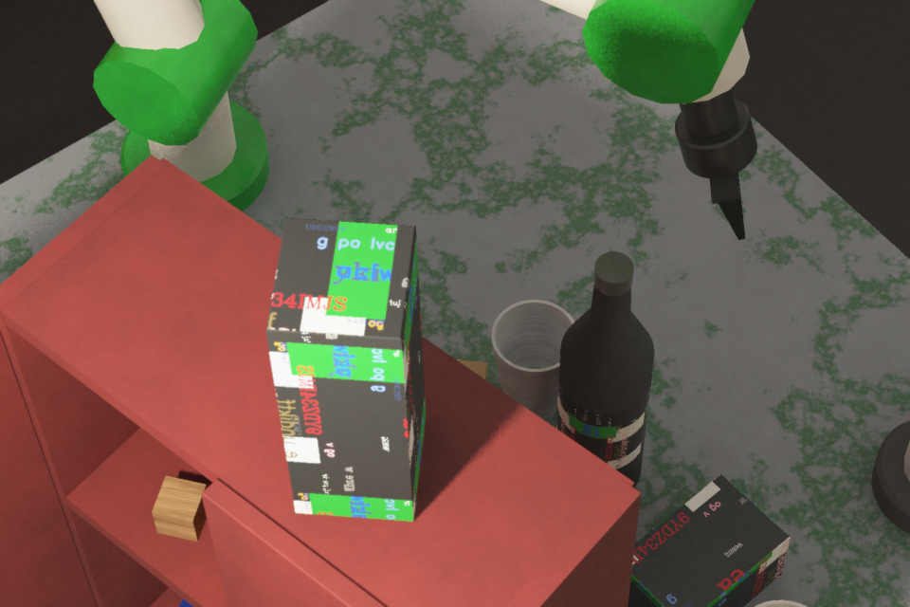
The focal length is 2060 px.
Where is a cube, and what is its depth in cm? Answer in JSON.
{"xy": [180, 508], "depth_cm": 147.4}
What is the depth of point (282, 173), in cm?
201.4
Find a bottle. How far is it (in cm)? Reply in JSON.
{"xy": [608, 372], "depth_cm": 163.6}
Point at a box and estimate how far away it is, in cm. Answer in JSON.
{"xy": [708, 553], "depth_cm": 169.3}
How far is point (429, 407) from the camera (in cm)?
127.1
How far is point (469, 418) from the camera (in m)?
1.27
